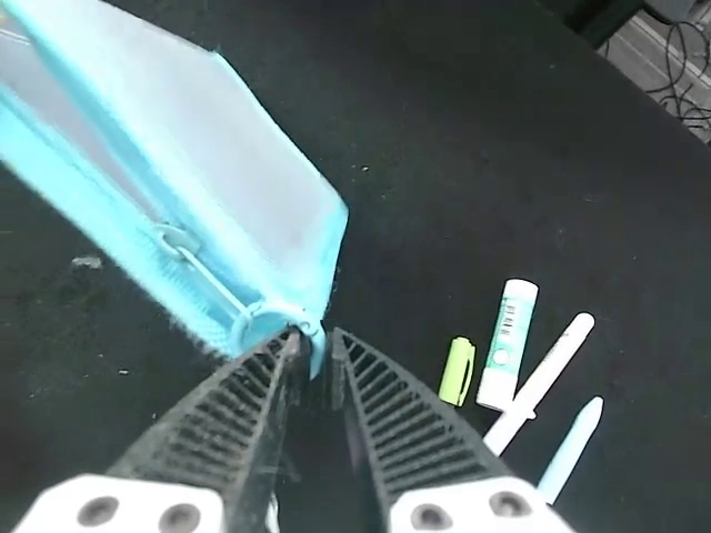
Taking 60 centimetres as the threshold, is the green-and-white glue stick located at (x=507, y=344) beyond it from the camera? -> no
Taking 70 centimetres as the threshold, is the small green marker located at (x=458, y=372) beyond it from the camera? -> no
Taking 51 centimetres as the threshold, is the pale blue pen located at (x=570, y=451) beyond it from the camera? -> no
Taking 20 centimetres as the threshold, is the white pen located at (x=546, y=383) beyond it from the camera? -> yes
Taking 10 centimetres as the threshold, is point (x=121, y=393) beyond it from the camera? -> yes
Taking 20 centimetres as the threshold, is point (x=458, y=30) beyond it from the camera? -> yes
